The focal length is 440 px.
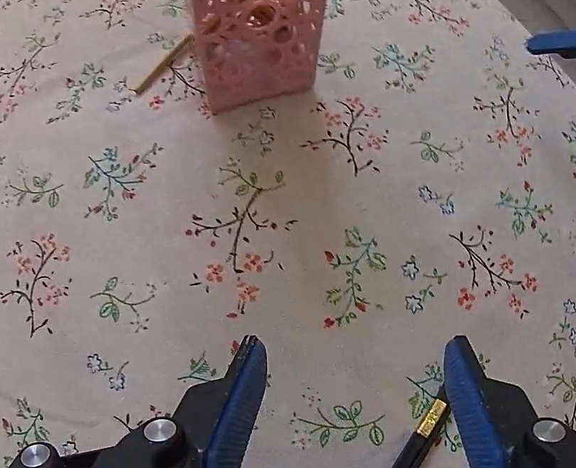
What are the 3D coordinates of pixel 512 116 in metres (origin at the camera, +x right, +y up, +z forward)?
(0.155, 0.084, 0.270)

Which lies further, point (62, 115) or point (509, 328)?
point (62, 115)

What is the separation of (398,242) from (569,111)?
19.1 centimetres

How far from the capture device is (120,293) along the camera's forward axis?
0.701 feet

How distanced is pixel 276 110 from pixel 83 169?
0.402ft

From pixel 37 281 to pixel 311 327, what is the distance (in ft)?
0.499

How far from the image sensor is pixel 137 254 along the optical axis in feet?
0.729

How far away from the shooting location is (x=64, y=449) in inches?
7.12

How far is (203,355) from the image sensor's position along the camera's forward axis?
0.671 ft

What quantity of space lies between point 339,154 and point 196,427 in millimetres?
197

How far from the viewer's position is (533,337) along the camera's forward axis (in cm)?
21.2

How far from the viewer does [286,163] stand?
0.808 feet

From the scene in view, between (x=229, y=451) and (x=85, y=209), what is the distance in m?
0.194

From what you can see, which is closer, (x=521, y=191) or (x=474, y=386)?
(x=474, y=386)

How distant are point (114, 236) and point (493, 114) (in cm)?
25.2

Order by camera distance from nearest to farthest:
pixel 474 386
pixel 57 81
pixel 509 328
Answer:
pixel 474 386
pixel 509 328
pixel 57 81

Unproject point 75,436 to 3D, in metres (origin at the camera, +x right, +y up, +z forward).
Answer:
(-0.110, -0.099, 0.184)

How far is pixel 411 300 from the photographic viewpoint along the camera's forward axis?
21.8 cm

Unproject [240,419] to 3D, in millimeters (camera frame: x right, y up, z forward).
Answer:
(-11, -38, 85)

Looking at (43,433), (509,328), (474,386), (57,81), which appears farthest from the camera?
(57,81)

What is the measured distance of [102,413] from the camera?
190 millimetres

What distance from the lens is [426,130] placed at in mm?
260

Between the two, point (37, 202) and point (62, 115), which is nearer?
point (37, 202)
